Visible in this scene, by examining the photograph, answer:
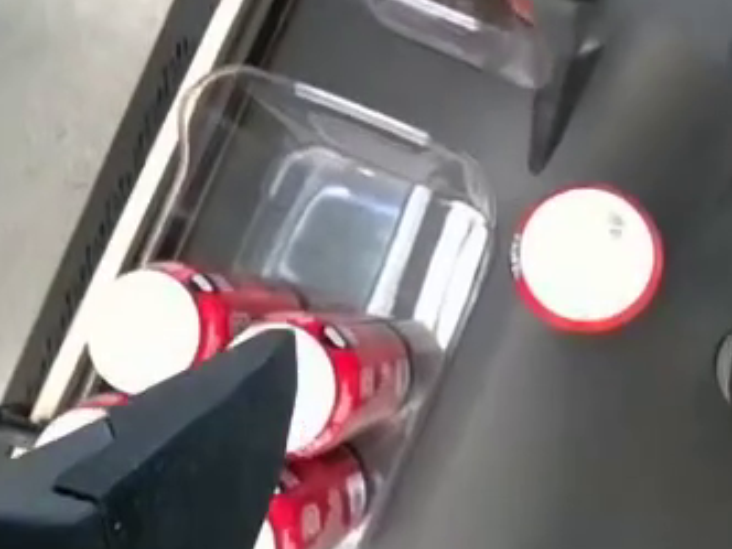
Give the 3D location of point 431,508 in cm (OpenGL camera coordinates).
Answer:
(3.9, -13.7, -42.3)

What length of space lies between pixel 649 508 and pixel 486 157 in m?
0.223

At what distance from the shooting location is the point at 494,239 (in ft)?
1.386

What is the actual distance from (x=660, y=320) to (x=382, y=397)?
0.545ft

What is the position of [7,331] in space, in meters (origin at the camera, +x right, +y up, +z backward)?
(-0.701, -0.112, -1.507)

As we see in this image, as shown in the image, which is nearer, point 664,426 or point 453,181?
point 664,426

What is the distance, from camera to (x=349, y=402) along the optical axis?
31.7cm

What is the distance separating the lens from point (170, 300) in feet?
1.091

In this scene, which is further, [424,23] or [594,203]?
[424,23]

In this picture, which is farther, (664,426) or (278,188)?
(278,188)

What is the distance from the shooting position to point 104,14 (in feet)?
4.898

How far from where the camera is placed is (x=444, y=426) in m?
0.425

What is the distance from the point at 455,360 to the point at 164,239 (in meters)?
0.200

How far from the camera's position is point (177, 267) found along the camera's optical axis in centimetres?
34.5

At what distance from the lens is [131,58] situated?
146.9 centimetres

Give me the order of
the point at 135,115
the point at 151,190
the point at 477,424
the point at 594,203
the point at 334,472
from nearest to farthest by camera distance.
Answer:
the point at 594,203 < the point at 334,472 < the point at 477,424 < the point at 151,190 < the point at 135,115

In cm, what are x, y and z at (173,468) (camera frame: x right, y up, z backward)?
(-1.8, -1.9, -7.2)

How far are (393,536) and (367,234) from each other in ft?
0.594

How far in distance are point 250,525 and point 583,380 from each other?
0.341 meters

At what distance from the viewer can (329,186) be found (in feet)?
1.488

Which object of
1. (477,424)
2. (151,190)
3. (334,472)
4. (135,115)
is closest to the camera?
(334,472)

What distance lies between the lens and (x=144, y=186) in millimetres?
480

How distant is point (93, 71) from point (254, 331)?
134.7cm
